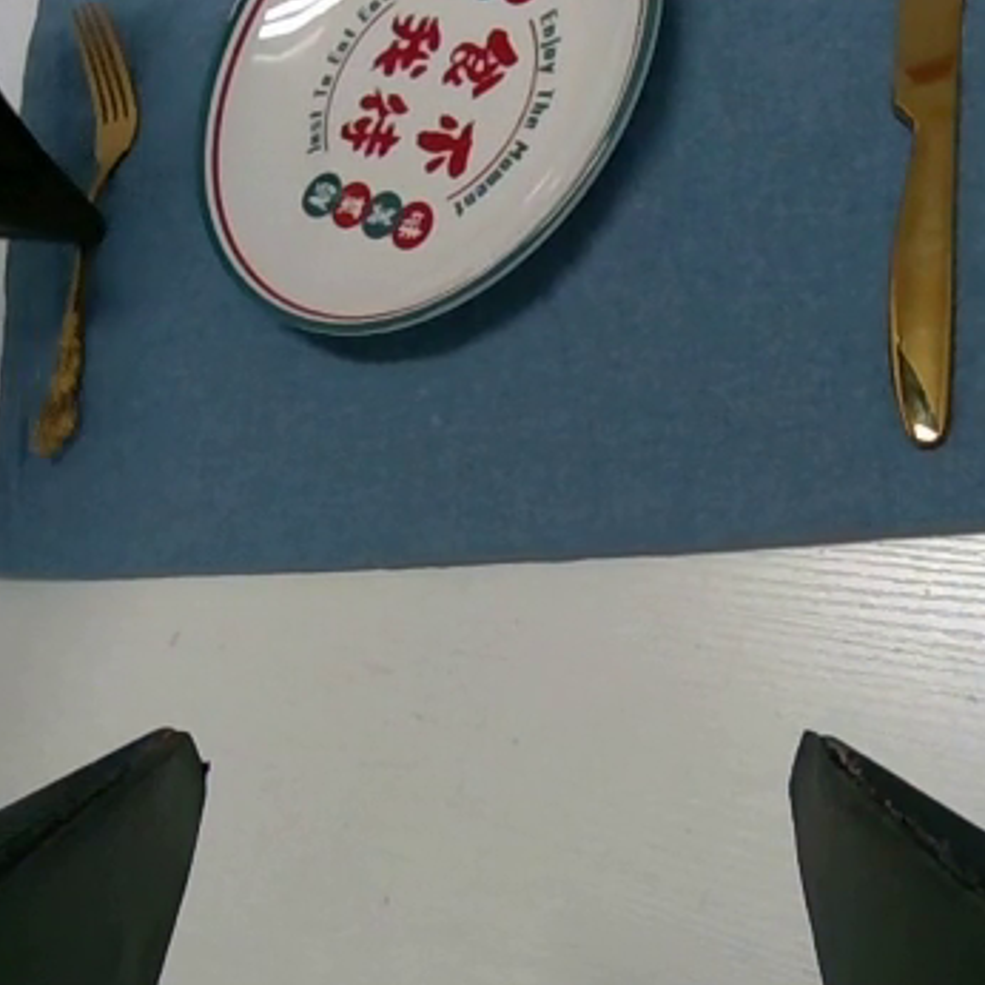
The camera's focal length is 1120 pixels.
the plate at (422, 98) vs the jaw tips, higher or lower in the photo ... higher
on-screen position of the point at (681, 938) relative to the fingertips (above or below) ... below
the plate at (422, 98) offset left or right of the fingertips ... 40 mm left
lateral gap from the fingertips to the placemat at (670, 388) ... 45 mm right
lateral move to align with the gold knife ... 117 mm right
